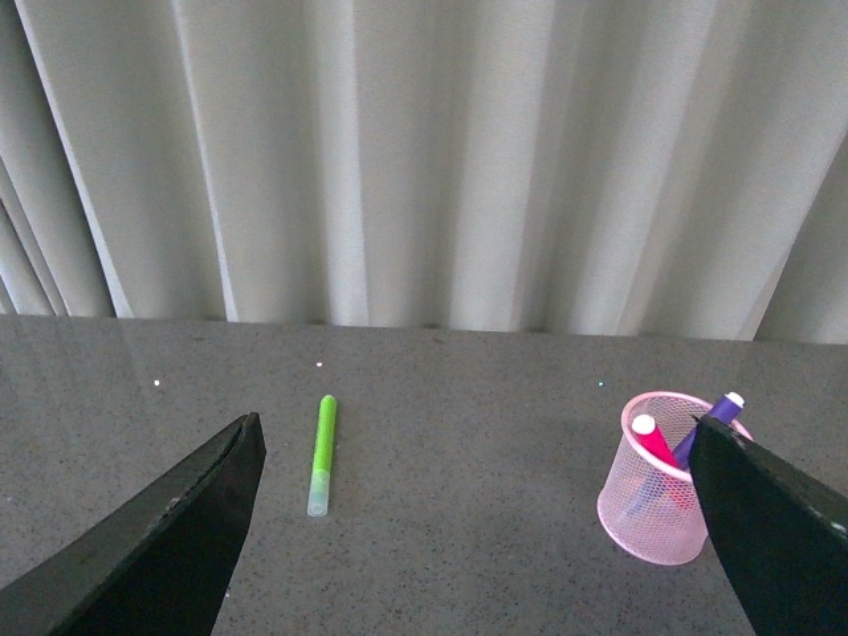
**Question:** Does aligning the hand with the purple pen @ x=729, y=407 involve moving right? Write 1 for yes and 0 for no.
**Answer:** 1

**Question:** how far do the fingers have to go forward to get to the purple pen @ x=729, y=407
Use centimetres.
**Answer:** Approx. 17.8 cm

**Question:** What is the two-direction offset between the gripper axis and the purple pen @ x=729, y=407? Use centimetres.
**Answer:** 18.0 cm right, 13.6 cm down

